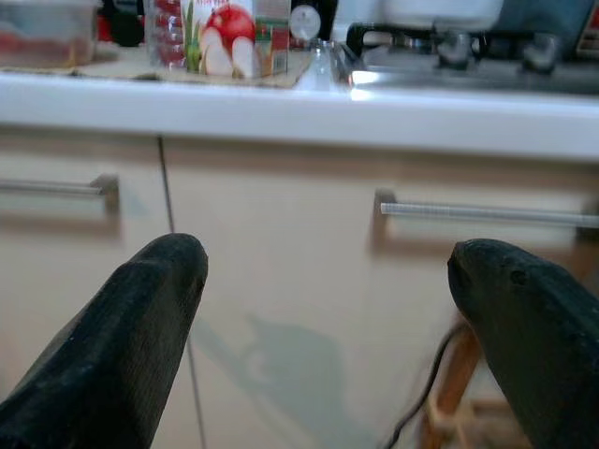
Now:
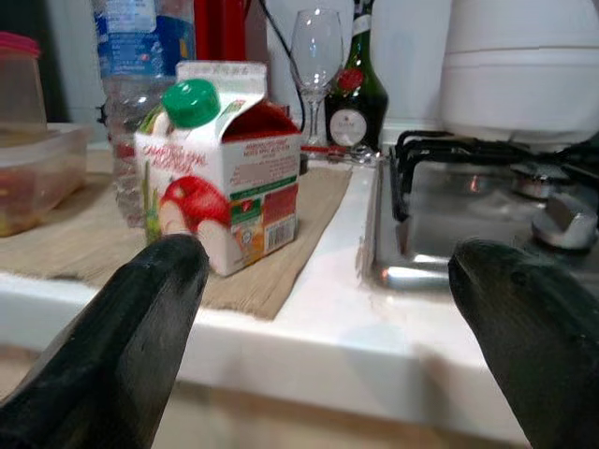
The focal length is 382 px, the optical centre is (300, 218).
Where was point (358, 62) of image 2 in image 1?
out of view
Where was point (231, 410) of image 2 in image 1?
[259, 166]
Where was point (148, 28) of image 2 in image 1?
out of view
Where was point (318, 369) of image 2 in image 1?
[318, 117]
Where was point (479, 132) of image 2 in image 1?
[411, 20]
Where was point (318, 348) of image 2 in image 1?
[318, 103]
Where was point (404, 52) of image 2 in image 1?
out of view
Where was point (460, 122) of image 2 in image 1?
[397, 12]
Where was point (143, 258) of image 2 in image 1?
on the gripper
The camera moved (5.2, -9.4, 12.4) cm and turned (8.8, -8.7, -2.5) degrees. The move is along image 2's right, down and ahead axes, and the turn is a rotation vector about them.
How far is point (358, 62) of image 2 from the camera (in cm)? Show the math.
Match in image 1: out of view, so can't triangulate
Estimated depth ≈ 55.5 cm
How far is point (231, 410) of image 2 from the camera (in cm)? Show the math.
Match in image 1: (259, 166)
Lens distortion: small
Corrected for the turn = (259, 166) rotated by (-8.8, 8.7, 2.5) degrees = (318, 225)
Shift in y = 225 - 410 = -185 px
Pixels from centre = 225 - 218 = 7 px
Depth = (focal length * move down - pixels from centre * move ahead) / shift = (382 * (-9.4) - 7 * 12.4) / (-185) = (-3590.8 - 86.8) / (-185) = -3677.6 / (-185) = 19.9 cm
